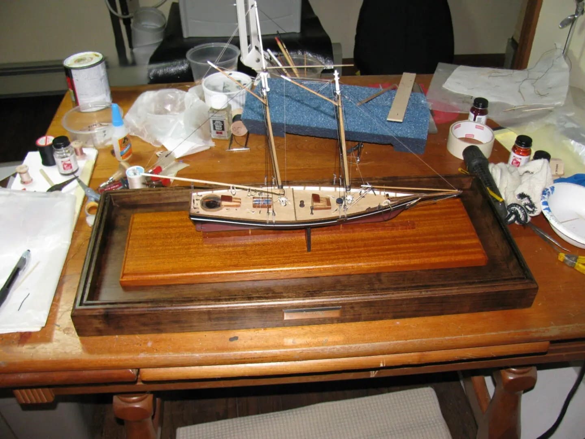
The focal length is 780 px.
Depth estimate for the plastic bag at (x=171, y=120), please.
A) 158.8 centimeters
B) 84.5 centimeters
A)

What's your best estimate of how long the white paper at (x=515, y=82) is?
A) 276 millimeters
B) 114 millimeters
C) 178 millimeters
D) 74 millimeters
A)

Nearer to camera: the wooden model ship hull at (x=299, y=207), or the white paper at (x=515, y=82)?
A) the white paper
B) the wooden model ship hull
B)

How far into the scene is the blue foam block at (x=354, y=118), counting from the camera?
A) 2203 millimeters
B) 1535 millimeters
B)

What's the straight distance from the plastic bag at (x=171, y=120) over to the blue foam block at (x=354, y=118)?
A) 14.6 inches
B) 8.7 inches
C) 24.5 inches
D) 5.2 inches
A)

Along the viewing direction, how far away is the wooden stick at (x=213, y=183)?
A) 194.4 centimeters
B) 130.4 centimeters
B)

